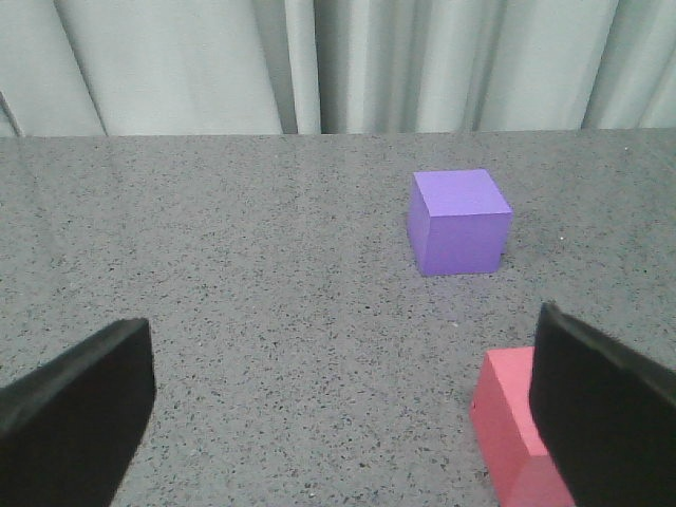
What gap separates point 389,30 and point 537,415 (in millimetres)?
529

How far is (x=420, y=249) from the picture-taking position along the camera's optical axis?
0.407 metres

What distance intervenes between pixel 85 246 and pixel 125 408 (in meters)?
0.392

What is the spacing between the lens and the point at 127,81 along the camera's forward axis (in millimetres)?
557

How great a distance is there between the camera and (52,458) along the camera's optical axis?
0.220ft

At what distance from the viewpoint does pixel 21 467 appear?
0.062 m

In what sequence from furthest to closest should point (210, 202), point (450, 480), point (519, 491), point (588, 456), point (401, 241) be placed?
point (210, 202) → point (401, 241) → point (450, 480) → point (519, 491) → point (588, 456)

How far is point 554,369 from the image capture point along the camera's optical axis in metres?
0.090

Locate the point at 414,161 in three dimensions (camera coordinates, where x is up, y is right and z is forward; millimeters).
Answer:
(73, 81, 552)

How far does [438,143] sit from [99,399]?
54.1cm

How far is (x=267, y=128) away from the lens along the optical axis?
1.946 ft

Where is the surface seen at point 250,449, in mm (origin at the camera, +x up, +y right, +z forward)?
(-125, -50, 296)

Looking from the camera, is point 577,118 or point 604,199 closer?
point 604,199

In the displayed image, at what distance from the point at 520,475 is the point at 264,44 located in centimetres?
46.9

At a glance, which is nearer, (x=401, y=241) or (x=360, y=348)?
(x=360, y=348)

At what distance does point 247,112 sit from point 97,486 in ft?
1.753

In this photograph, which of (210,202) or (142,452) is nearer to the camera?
(142,452)

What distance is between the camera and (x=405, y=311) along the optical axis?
380 mm

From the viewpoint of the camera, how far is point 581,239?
45.0 centimetres

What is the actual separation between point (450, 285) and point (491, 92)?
31.2cm

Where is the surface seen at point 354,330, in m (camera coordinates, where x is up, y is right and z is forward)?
(-0.071, 0.011, 0.365)

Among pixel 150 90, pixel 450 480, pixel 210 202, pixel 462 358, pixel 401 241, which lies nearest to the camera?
pixel 450 480

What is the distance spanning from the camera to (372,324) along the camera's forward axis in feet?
1.210
